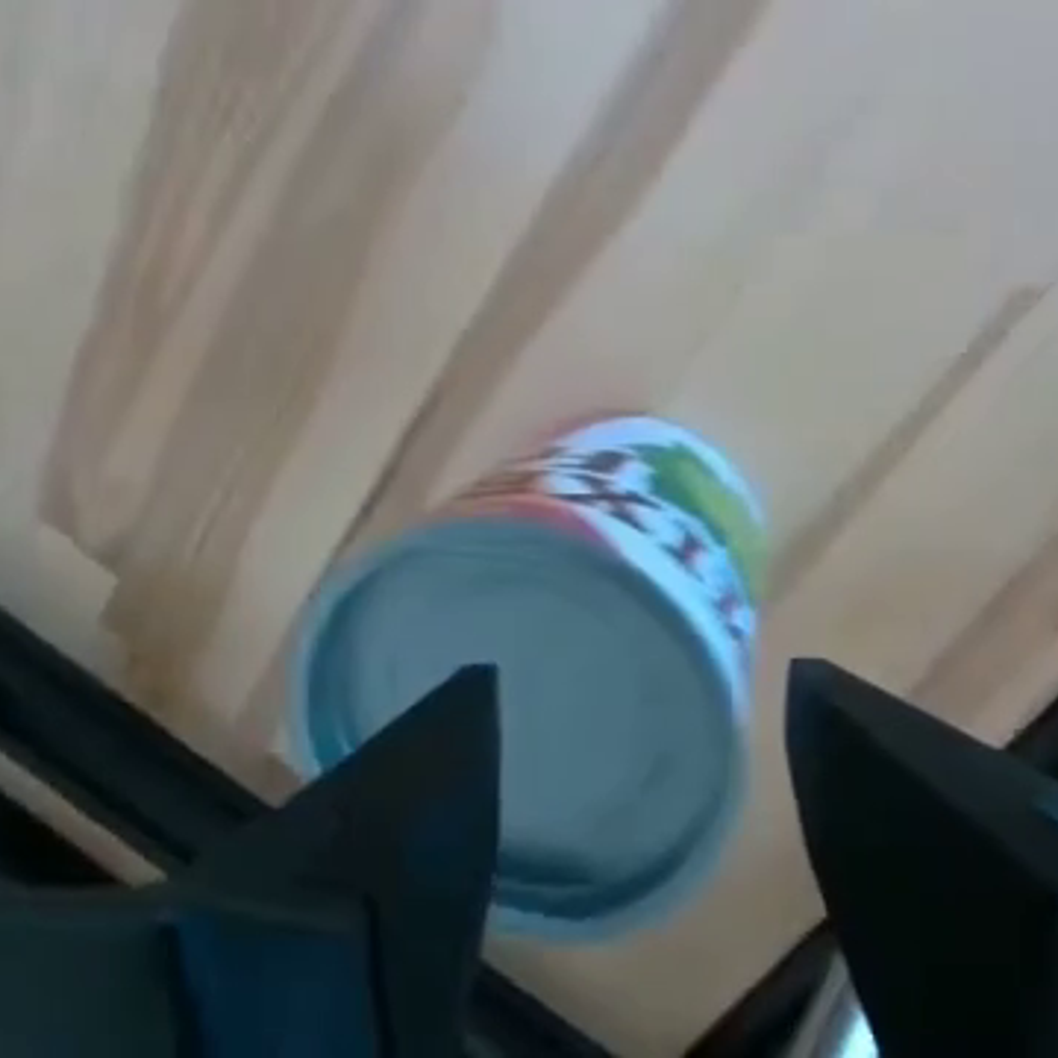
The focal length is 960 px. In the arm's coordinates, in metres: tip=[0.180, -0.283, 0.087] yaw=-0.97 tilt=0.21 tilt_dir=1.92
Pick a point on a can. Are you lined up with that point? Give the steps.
Can: at (527, 692)
Going straight down, the gripper lands at: (653, 657)
Offset right in the picture ≈ -0.017 m
Offset up in the picture ≈ -0.008 m
Picture right, in the arm's axes = (cos(yaw), sin(yaw)) = (cos(-0.97), sin(-0.97)) = (0.565, -0.825)
Picture up, in the arm's axes = (-sin(yaw), cos(yaw)) = (0.825, 0.565)
Move = offset right × picture right + offset up × picture up = -0.017 × (0.565, -0.825) + (-0.008) × (0.825, 0.565) = (-0.016, 0.010) m
Target = tip + move = (0.180, -0.283) + (-0.016, 0.010) = (0.164, -0.273) m
Distance to move = √((-0.016)² + 0.010²) = 0.019 m
Lined up (within 0.02 m)? 0.019 < 0.02, so yes
